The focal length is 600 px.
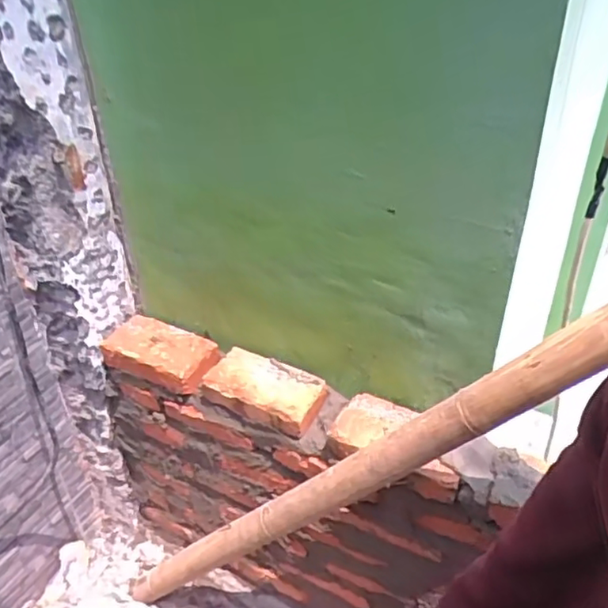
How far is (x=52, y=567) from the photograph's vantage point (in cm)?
126.9

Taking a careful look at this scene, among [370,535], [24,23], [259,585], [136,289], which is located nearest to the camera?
[24,23]

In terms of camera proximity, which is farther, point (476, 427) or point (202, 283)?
point (202, 283)

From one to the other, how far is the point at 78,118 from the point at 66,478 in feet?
2.408

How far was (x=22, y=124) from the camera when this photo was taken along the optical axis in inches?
33.50

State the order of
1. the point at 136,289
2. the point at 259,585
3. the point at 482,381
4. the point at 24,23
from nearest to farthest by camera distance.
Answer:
the point at 482,381 → the point at 24,23 → the point at 136,289 → the point at 259,585

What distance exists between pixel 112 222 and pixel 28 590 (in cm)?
79.0

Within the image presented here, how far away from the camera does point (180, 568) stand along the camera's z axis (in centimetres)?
111.3

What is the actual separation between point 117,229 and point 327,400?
1.523 feet

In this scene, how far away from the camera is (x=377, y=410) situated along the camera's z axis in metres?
0.918

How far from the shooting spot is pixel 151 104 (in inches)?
32.68

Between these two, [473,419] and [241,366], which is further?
[241,366]

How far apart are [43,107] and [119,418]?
1.934 ft

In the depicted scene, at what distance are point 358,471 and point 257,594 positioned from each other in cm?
61.4

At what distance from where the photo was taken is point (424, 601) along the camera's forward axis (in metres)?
0.971

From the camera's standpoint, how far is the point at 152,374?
1.046m

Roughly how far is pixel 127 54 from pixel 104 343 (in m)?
0.535

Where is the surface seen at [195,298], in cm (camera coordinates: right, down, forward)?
(-18.6, -1.0, 102.7)

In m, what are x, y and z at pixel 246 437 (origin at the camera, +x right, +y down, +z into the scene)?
(-0.095, 0.222, 1.000)

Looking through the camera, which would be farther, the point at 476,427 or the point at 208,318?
the point at 208,318

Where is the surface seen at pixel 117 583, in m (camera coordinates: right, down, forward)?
(-0.398, 0.598, 1.285)

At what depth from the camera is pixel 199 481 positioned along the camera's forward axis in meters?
1.139

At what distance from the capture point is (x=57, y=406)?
1.161 meters
